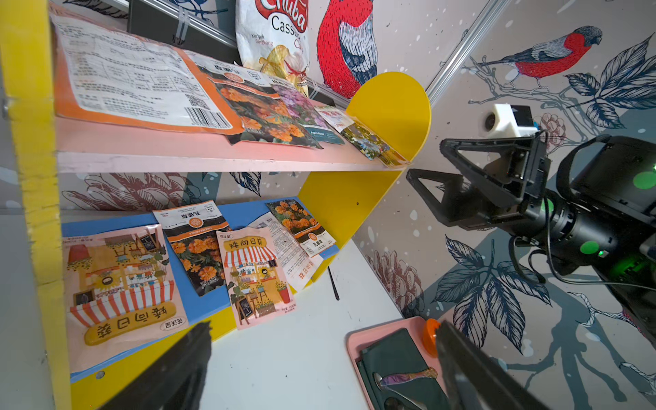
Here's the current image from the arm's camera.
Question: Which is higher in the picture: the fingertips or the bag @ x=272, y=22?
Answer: the bag @ x=272, y=22

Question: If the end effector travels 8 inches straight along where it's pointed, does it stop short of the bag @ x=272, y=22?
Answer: yes

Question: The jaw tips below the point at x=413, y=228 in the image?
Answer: yes

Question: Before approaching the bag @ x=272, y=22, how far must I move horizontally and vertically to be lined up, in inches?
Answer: left by 3.3 inches, then up by 6.3 inches

